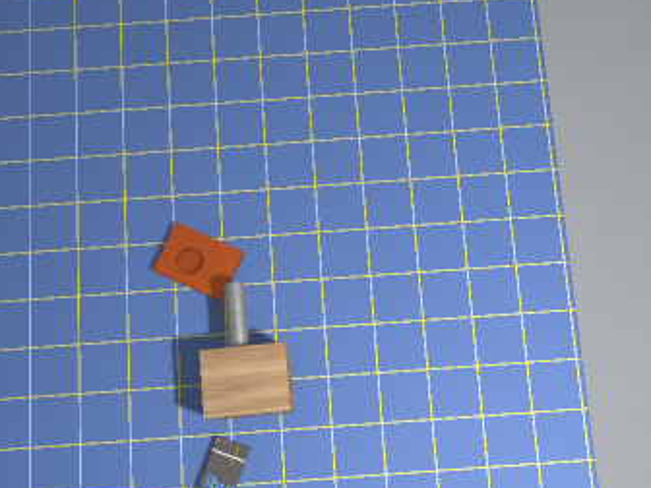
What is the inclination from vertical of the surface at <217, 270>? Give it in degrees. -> 89
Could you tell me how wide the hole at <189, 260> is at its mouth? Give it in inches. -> 1.0
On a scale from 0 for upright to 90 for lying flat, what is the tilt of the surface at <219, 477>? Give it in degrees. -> 90
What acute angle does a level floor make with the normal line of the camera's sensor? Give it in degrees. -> 75
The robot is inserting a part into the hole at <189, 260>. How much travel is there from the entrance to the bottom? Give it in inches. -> 0.3
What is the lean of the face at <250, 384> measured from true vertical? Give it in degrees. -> 90
